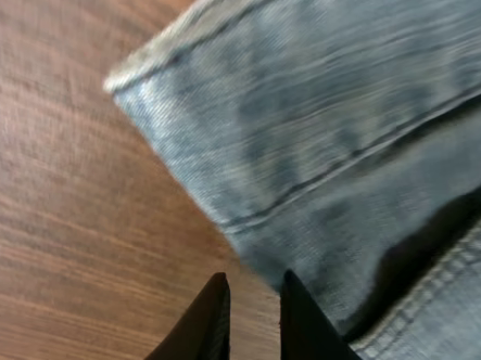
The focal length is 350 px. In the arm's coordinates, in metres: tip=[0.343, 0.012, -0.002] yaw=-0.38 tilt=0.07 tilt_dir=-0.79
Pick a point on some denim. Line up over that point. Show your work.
Denim: at (350, 99)
Going straight down, the gripper lands at: (253, 265)
Gap right in the picture ≈ 0.022 m
Gap up in the picture ≈ 0.050 m
Picture right, in the arm's axes = (cos(yaw), sin(yaw)) = (cos(-0.38), sin(-0.38)) = (0.929, -0.371)
Picture up, in the arm's axes = (-sin(yaw), cos(yaw)) = (0.371, 0.929)
Move = gap right × picture right + gap up × picture up = 0.022 × (0.929, -0.371) + 0.050 × (0.371, 0.929) = (0.039, 0.038) m
Goal = tip + move = (0.343, 0.012) + (0.039, 0.038) = (0.382, 0.050) m
Distance to move = √(0.039² + 0.038²) = 0.054 m
Lined up before the move (within 0.02 m)? 0.054 ≥ 0.02, so no
